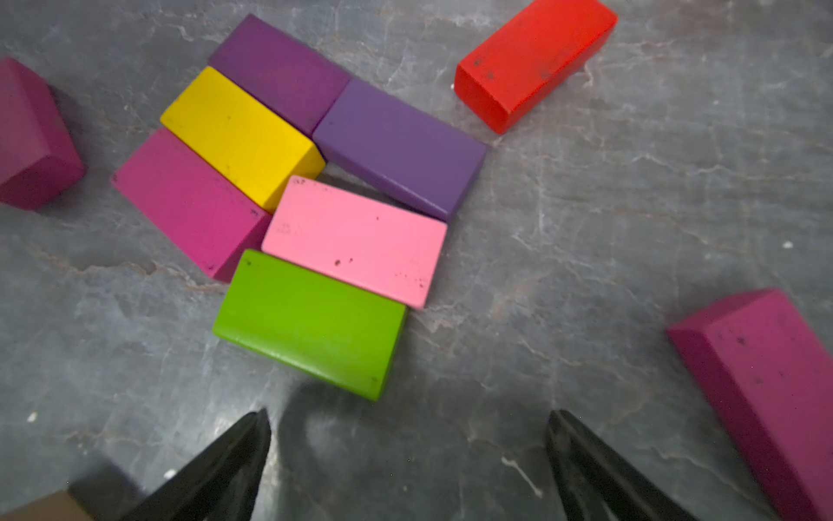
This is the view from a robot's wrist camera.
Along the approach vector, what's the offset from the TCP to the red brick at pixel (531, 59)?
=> 7.0 cm or so.
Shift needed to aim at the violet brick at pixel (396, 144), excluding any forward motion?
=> 0.5 cm left and 7.5 cm up to line up with the violet brick at pixel (396, 144).
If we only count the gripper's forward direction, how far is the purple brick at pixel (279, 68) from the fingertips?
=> About 7.7 cm along the axis.
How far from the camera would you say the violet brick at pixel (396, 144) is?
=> Estimated at 10.8 cm.
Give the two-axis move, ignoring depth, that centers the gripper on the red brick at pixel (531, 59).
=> 4.7 cm right and 10.2 cm up should do it.
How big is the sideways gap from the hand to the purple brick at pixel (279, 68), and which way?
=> About 5.4 cm left, I think.
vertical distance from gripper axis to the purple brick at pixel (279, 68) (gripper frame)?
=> Roughly 10.0 cm up.
